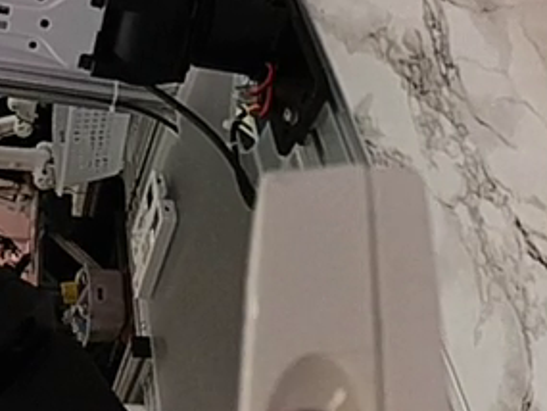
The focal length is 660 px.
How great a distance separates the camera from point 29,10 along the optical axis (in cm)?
40.0

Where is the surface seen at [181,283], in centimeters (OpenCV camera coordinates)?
(-9.9, 8.4, 70.6)

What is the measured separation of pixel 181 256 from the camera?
0.716 metres

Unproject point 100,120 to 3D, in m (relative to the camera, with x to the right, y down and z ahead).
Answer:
(-0.265, -0.127, 0.985)

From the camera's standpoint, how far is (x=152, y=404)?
31.69 inches

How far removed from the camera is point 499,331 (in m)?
0.268

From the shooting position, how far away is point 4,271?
0.135m

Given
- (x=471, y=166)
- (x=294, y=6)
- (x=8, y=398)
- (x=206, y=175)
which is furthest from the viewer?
(x=206, y=175)

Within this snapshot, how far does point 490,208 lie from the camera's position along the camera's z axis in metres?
0.281

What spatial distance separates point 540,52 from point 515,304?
0.348ft

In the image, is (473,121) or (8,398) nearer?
(8,398)

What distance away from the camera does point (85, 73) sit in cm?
75.8

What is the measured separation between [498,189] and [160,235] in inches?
21.03

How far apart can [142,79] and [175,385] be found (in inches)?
14.95

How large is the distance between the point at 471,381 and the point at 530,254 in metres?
0.066

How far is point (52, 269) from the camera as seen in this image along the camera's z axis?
3575 mm

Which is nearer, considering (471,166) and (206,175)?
(471,166)

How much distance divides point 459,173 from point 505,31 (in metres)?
0.070

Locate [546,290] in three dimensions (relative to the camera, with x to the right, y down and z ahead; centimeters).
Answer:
(10.8, 3.5, 24.7)

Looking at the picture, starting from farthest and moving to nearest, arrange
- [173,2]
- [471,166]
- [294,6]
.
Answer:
[294,6] → [173,2] → [471,166]

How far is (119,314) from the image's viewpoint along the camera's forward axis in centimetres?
243.0

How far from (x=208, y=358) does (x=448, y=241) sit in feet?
1.178
